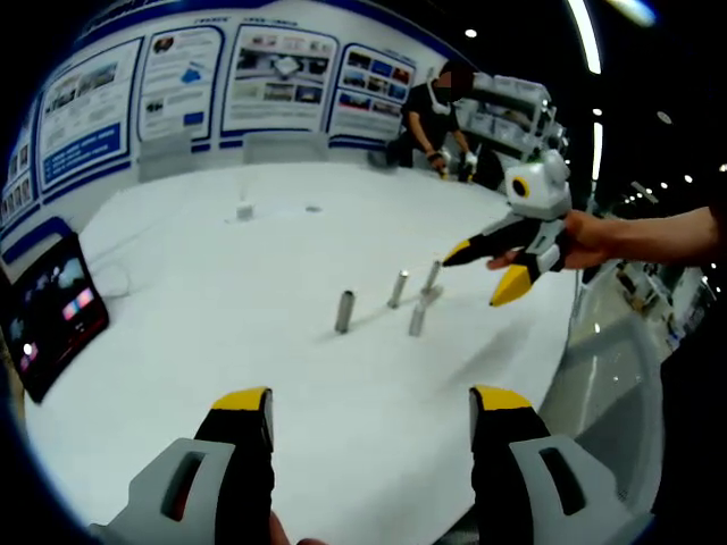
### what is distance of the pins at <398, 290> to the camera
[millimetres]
It's roughly 314 mm from the lens.

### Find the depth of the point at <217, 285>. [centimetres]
It's about 29.3 cm away.

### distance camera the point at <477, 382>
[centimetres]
Its depth is about 25.0 cm.

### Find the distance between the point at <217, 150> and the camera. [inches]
It's roughly 60.1 in from the lens.

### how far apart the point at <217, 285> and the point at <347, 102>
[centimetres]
236.3 cm

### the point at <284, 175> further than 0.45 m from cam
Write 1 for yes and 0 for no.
1

